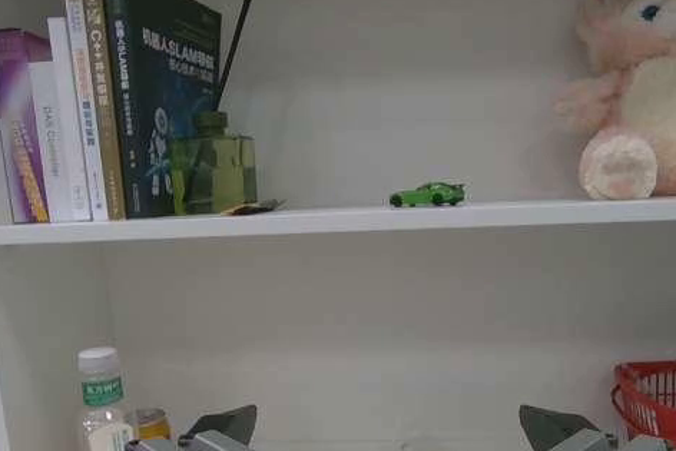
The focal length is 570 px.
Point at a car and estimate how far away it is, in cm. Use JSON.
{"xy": [427, 196], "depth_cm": 58.5}
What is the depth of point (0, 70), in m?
0.596
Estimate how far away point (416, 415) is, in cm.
81.9
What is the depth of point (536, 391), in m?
0.800
